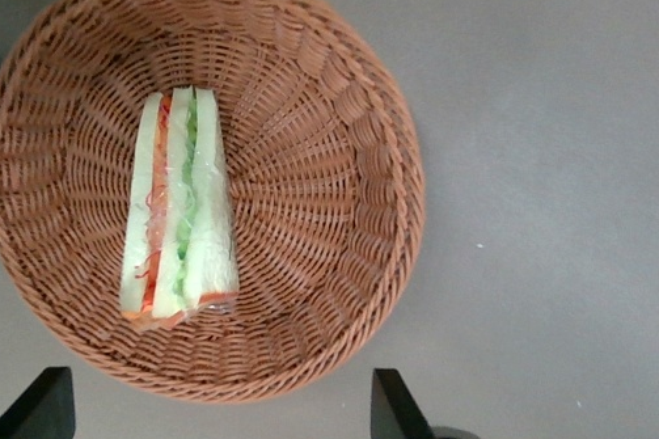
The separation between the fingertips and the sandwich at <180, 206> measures 143 millimetres.
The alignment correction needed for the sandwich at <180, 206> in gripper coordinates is 35 millimetres to the left and 34 millimetres up.
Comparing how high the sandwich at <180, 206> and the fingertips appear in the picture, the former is higher.
